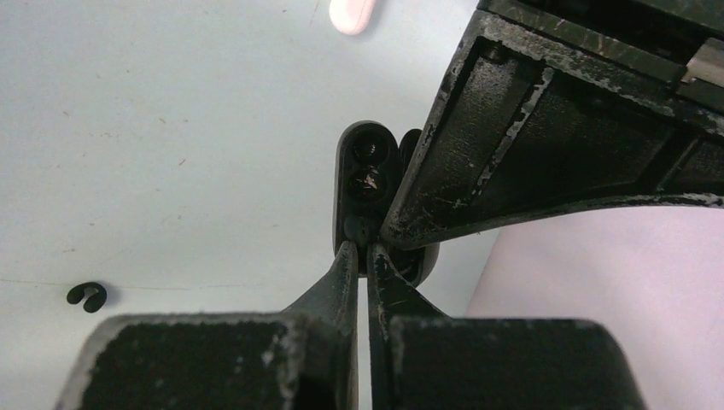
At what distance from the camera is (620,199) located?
9.8 cm

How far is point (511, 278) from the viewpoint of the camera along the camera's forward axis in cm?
55.0

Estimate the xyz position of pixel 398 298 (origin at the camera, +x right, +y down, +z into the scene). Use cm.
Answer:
(0.8, 2.2, 8.8)

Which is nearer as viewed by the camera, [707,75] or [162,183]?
[707,75]

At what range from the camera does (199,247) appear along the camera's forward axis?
1.130ft

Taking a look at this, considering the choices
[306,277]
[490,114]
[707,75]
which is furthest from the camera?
[306,277]

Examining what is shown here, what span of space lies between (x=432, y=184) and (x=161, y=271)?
0.991 ft

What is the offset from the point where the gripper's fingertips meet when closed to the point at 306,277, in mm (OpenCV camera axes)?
(-66, 63, 266)

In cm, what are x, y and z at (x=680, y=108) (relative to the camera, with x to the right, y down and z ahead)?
(7.1, -2.2, 8.2)

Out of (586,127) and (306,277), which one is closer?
(586,127)

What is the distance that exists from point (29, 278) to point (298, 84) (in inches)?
10.66

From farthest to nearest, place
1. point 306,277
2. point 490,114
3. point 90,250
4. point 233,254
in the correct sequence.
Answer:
point 306,277, point 233,254, point 90,250, point 490,114

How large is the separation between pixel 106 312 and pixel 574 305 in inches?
20.56

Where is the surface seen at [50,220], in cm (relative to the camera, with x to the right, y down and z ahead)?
(-24.3, 1.1, 28.1)

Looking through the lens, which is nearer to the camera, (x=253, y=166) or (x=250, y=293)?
(x=253, y=166)

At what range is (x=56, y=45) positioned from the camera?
10.01 inches

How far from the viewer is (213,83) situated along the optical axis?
31.1 cm

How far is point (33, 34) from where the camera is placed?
0.25 m

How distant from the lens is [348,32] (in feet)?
1.16

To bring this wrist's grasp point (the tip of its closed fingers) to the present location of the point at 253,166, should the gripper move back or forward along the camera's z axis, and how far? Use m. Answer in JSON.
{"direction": "forward", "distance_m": 0.200}

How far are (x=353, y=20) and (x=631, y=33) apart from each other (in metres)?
0.31

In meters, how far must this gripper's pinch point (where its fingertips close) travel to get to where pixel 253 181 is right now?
0.23

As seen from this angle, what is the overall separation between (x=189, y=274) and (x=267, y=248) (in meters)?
0.08

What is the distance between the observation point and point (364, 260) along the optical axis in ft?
0.43

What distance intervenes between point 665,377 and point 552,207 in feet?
1.39

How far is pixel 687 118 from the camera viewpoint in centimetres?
8.3

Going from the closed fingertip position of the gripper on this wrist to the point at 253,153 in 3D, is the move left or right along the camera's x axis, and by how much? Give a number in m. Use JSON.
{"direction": "left", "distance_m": 0.104}
